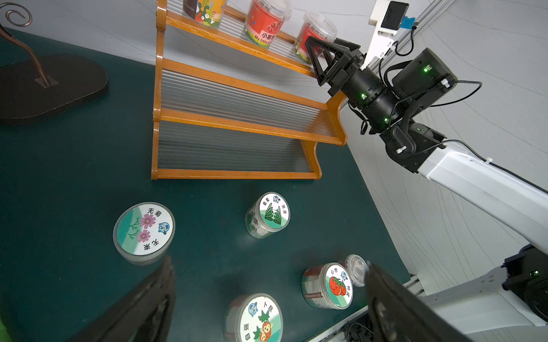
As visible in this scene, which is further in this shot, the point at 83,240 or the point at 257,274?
the point at 257,274

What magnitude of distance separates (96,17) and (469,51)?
3.418 ft

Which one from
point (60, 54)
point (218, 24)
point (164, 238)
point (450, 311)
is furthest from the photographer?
point (60, 54)

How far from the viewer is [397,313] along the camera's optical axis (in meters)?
0.073

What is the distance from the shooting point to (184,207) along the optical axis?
1.404ft

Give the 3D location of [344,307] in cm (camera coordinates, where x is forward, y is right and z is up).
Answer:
(40.2, 15.4, -27.9)

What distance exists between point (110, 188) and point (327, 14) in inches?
28.13

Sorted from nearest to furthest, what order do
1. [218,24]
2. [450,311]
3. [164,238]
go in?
[218,24] < [164,238] < [450,311]

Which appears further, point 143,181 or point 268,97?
point 268,97

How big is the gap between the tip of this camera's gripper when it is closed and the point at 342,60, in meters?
0.318

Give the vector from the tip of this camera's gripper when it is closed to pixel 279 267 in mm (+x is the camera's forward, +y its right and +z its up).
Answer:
(373, 21, -182)

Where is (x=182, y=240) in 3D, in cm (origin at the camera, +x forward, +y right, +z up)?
(39.6, -18.2, -14.6)

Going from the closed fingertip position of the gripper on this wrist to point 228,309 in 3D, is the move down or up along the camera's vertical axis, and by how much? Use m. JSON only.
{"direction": "down", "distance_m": 0.207}

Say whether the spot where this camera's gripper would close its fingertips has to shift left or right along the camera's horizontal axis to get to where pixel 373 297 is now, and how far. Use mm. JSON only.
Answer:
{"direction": "right", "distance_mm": 48}

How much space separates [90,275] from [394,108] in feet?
1.825

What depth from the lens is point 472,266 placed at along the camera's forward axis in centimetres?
56.6

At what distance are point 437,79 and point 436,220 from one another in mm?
566

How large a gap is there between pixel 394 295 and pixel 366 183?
86.2 centimetres

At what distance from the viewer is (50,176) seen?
34.6 centimetres

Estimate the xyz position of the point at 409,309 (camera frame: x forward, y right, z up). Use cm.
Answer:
(6.7, 4.8, -4.7)

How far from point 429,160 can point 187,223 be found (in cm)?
46.0

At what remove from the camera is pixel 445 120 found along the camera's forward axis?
628 mm

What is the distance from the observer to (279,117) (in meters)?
0.500

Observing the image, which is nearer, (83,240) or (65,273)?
(65,273)

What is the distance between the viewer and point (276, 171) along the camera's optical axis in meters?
0.601

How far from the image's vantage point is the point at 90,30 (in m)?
0.484

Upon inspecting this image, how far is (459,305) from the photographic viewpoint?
337mm
